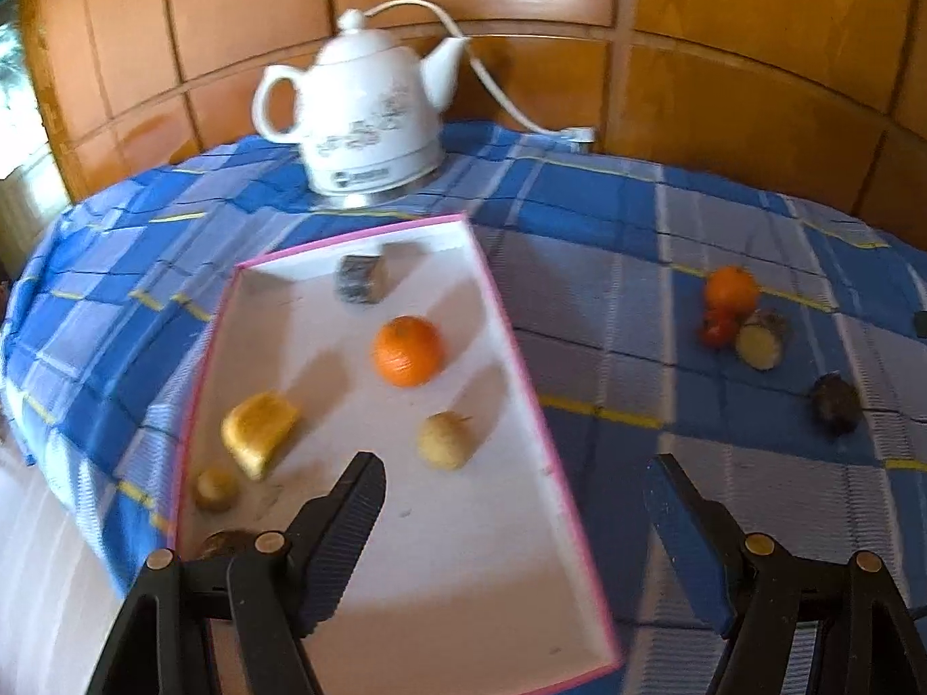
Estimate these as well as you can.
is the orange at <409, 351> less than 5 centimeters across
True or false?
True
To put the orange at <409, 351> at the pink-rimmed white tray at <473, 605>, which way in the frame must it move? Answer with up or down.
down
